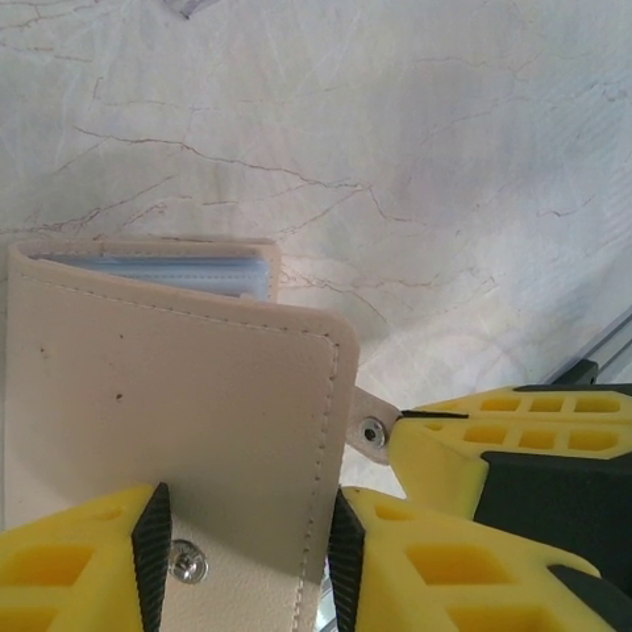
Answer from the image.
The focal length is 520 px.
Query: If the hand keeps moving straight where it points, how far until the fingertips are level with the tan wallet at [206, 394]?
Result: 0.7 cm
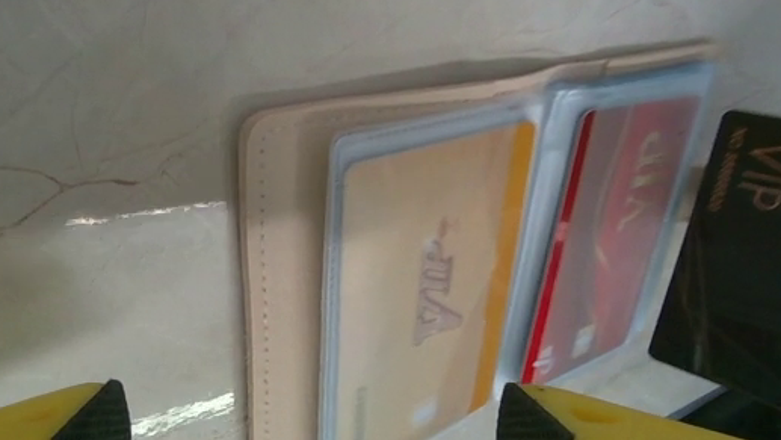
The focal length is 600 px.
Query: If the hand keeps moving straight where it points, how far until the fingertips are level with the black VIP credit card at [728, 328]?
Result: 7.1 cm
